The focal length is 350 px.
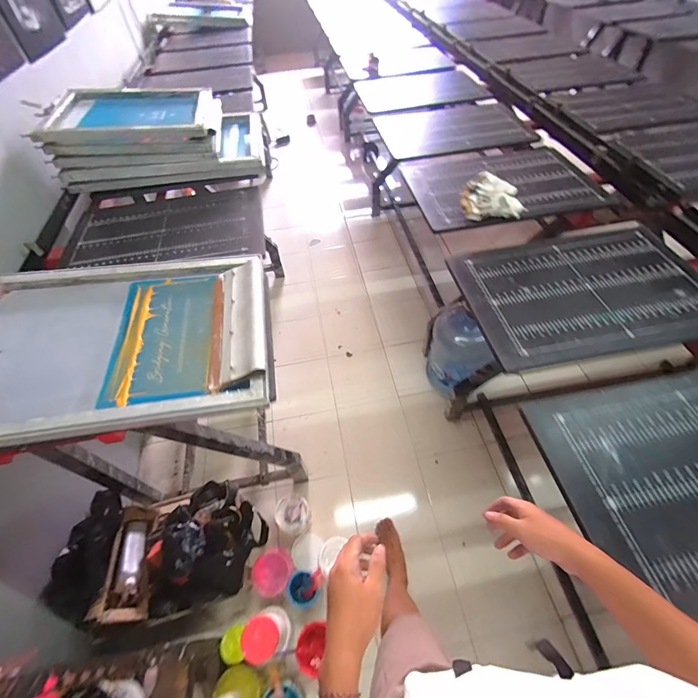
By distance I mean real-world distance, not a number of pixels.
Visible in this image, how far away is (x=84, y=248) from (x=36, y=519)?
0.79m

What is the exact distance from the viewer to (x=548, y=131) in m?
1.37

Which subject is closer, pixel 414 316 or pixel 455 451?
pixel 455 451

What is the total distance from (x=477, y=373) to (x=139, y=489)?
125.4 cm

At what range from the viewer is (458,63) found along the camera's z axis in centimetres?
202.7

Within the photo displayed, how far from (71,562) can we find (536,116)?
2.25 metres

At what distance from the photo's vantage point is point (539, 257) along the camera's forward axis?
93.4cm

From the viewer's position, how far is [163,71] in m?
2.12

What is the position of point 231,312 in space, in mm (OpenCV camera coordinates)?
(-271, -84, 804)

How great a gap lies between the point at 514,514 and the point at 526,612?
0.85 m

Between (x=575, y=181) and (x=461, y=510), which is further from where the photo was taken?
(x=461, y=510)

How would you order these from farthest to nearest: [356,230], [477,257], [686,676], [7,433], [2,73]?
[356,230], [2,73], [477,257], [7,433], [686,676]

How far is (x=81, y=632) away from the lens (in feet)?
3.28

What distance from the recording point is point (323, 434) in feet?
5.00

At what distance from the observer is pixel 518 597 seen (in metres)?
1.10

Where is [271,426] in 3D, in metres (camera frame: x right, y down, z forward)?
(-0.344, 0.344, 1.551)

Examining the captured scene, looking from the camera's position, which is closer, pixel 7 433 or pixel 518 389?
pixel 7 433

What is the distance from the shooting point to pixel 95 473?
39.93 inches

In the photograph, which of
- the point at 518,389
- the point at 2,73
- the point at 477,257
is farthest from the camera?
the point at 518,389

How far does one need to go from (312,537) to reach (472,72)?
2461 mm

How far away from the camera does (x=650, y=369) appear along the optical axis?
136.5 cm

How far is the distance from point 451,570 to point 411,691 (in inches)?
30.74

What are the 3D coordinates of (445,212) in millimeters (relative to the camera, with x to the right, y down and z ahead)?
(300, -425, 1083)
